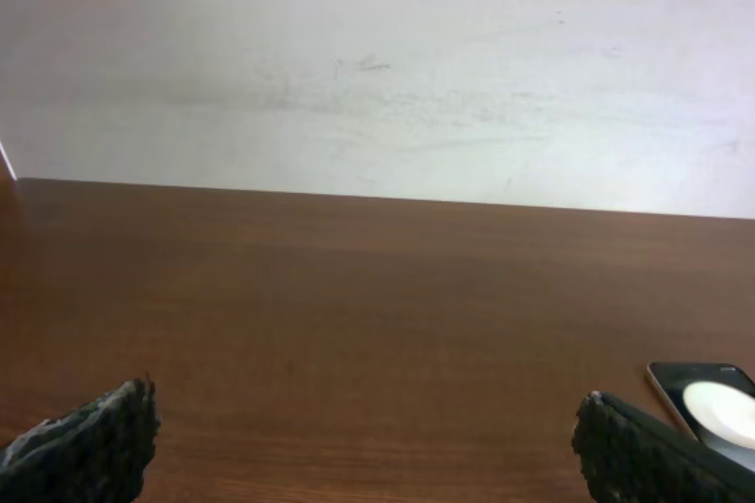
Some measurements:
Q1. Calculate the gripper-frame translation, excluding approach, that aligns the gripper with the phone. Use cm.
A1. 24.1 cm right, 16.1 cm down

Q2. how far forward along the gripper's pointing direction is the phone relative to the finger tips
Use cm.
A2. 15.1 cm

